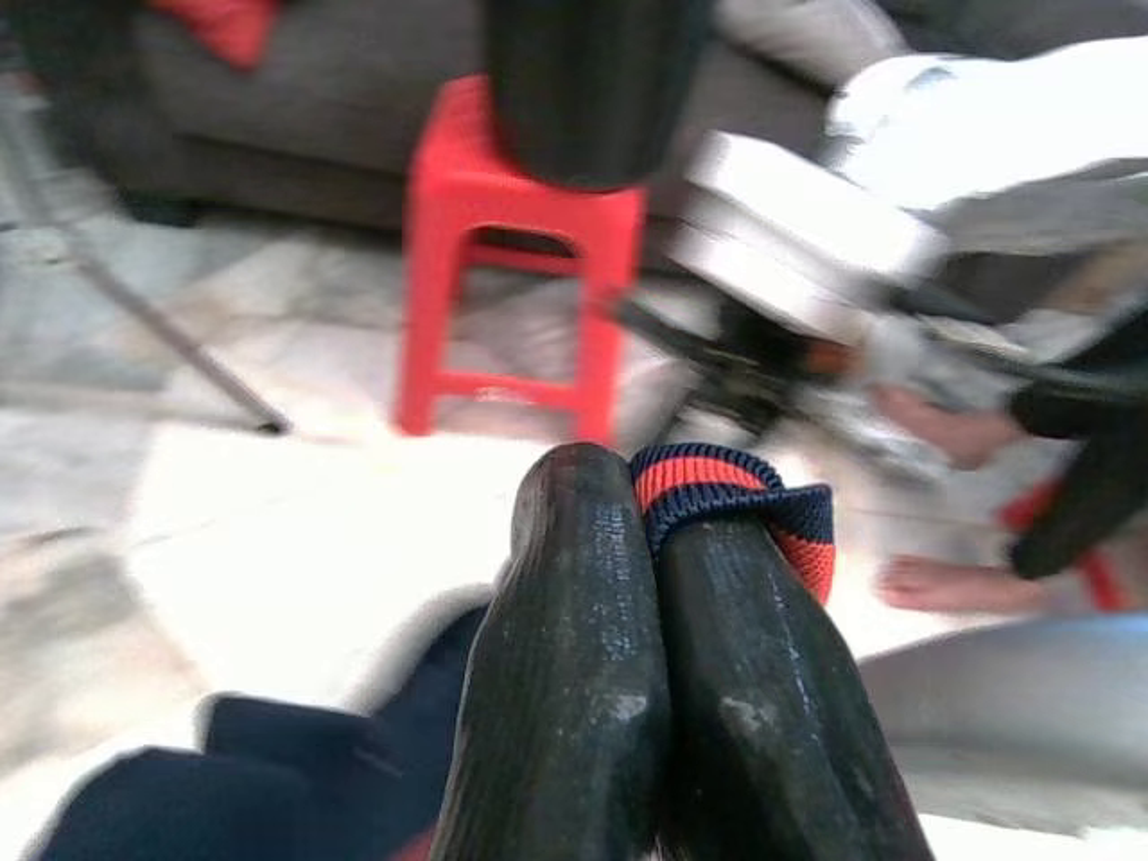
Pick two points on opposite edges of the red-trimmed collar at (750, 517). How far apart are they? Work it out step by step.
Real size ~ 2.4 cm
Endpoints: (633, 483), (833, 542)
Apparent size = sqrt((833 - 633)**2 + (542 - 483)**2) = 209 px
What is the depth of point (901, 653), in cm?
38.3
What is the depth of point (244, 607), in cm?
88.2
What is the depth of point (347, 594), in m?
0.91
